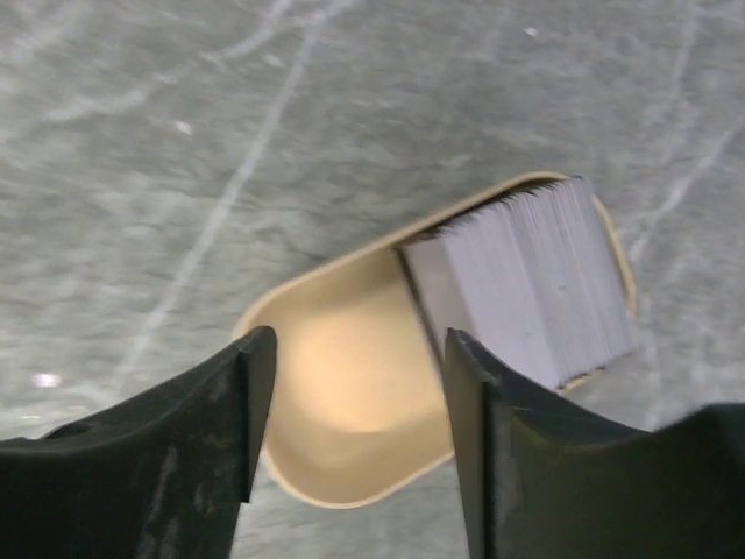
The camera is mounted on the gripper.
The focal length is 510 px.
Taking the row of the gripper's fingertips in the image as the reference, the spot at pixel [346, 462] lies below it.
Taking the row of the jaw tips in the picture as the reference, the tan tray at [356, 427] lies below it.
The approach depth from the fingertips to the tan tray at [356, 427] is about 26 mm.
